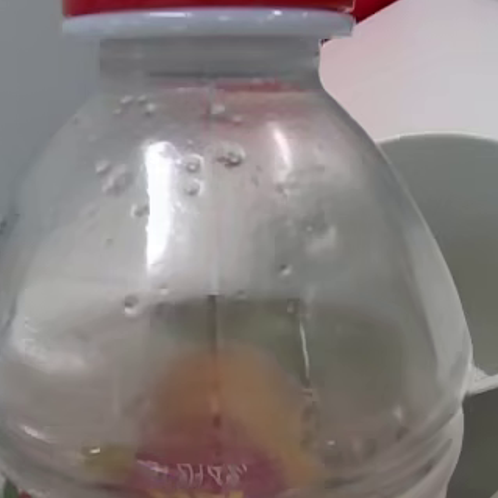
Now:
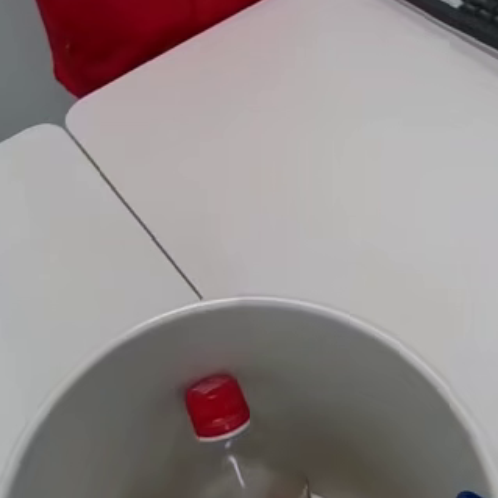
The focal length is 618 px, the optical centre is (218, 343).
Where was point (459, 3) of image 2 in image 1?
out of view
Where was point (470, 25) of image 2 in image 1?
out of view
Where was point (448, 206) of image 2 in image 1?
out of view
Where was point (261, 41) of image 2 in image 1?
[385, 37]
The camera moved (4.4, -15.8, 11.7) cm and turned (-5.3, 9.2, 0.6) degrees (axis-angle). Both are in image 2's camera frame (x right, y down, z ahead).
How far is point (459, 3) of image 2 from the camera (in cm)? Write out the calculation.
Match in image 1: out of view, so can't triangulate
Depth by eye ≈ 71.3 cm
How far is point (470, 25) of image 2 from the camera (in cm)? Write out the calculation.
Match in image 1: out of view, so can't triangulate
Depth by eye ≈ 69.0 cm
